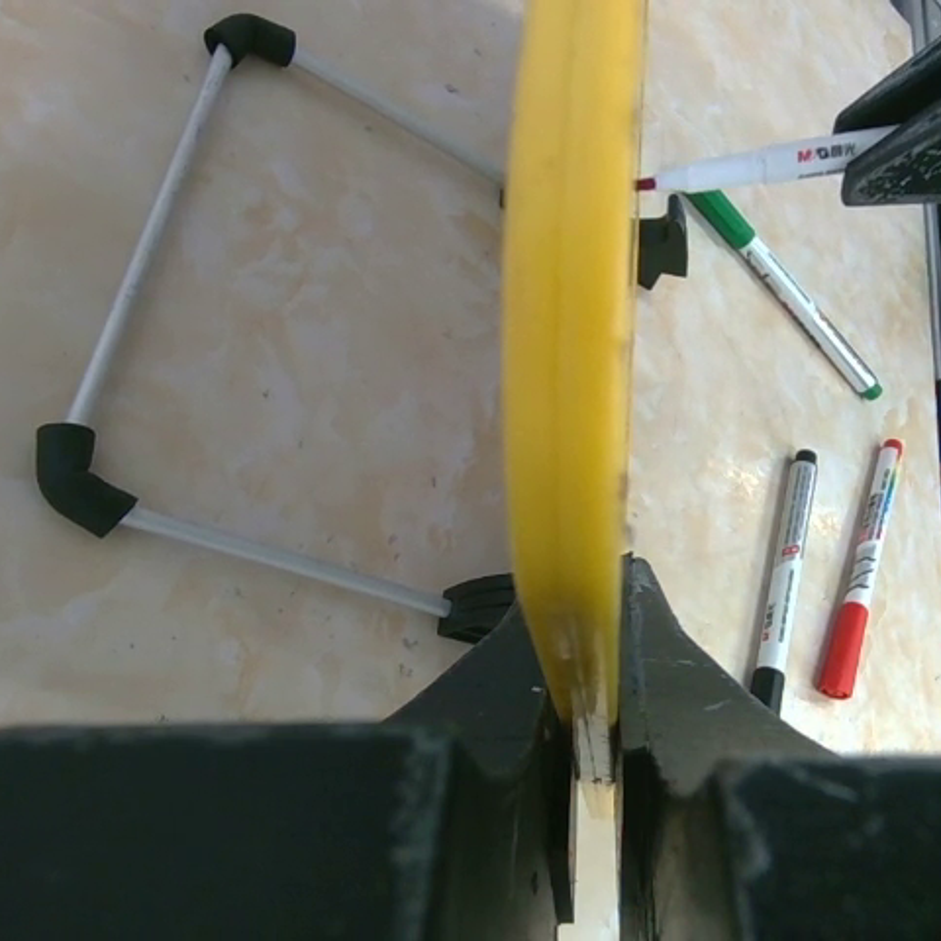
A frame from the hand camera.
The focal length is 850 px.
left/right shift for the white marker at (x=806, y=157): right by 2.2 inches
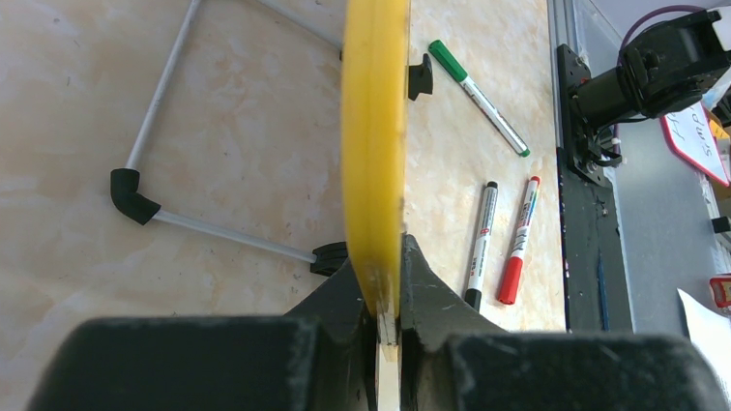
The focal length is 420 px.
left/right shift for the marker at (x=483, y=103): right by 3.5 inches
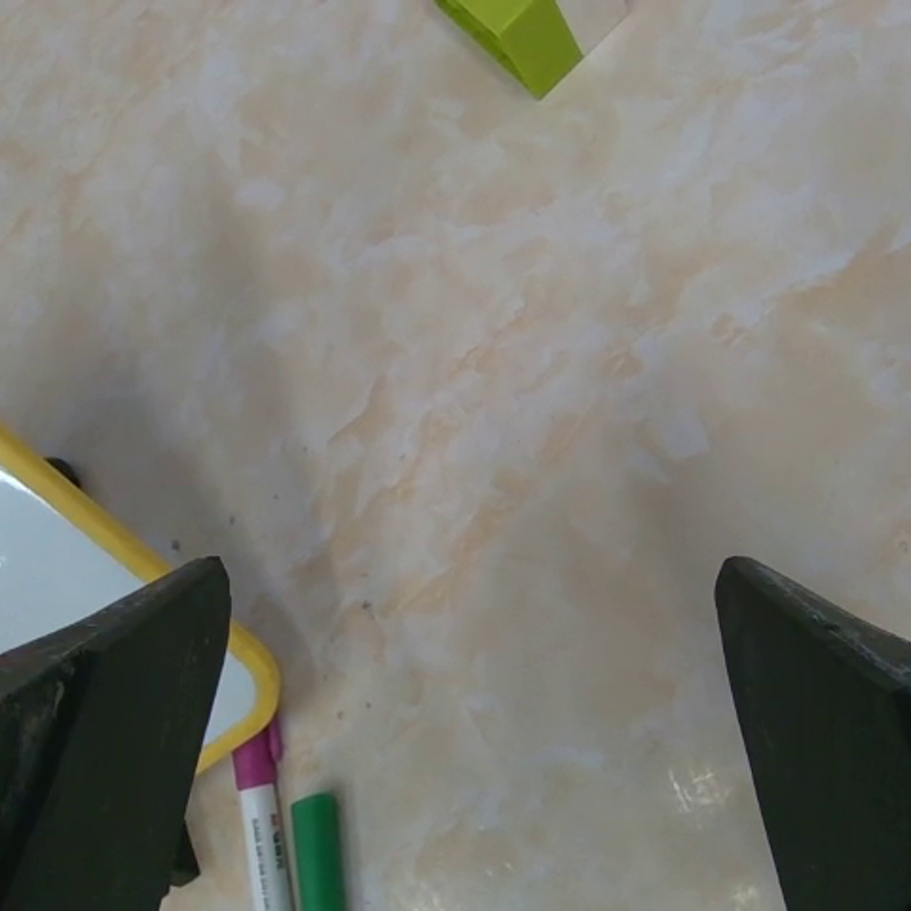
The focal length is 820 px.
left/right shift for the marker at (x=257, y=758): left by 2.6 inches
